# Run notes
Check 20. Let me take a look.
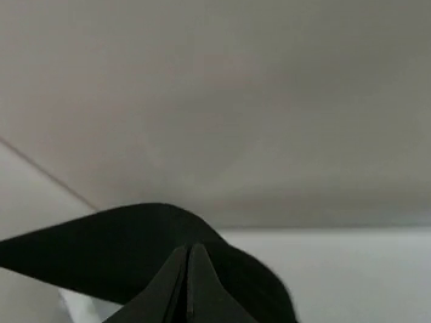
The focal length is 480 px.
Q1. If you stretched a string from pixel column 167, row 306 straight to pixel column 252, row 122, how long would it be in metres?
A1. about 0.508 m

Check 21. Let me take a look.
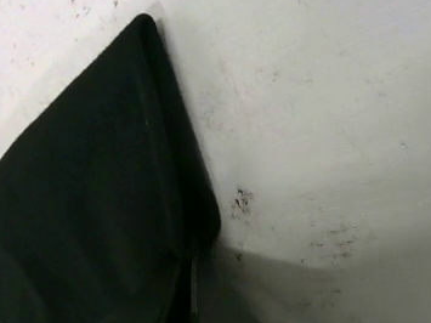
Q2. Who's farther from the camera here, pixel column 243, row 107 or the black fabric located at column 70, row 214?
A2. the black fabric located at column 70, row 214

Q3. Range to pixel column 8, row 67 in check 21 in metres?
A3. about 0.230 m

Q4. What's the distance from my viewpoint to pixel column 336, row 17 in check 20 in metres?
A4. about 0.422 m

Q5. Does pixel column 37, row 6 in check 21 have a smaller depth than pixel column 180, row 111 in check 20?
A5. yes

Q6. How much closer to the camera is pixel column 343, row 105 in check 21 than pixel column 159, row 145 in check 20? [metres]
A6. 0.603 m

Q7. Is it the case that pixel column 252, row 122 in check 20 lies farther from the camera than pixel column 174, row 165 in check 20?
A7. no

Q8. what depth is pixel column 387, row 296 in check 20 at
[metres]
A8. about 0.581 m

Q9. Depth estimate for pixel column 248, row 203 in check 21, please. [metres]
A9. about 0.133 m

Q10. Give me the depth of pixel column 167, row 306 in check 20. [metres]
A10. about 0.094 m

